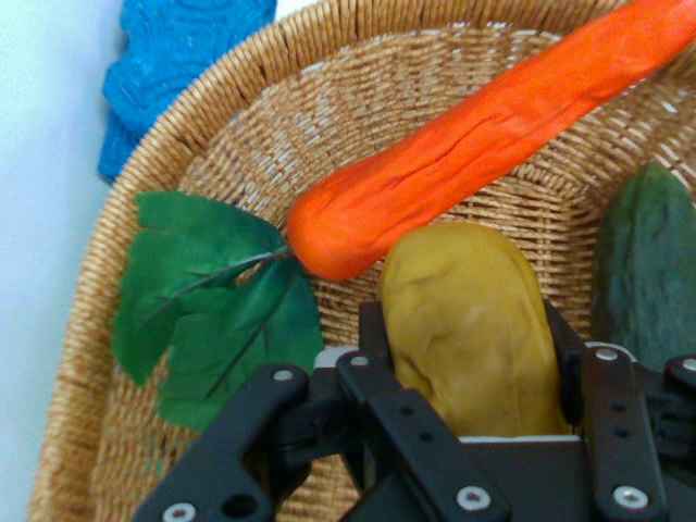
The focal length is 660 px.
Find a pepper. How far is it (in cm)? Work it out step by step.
Pixel: (460, 296)
Edges: (390, 349), (545, 320)
Apparent span = √((545 - 390)² + (349 - 320)²) = 158 px
True span ≈ 3.9 cm
Depth = focal length × true span / apparent span = 660 × 3.9 / 158 = 16.3 cm
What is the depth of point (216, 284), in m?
0.269
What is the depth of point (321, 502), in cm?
26.8
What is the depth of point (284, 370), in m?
0.144
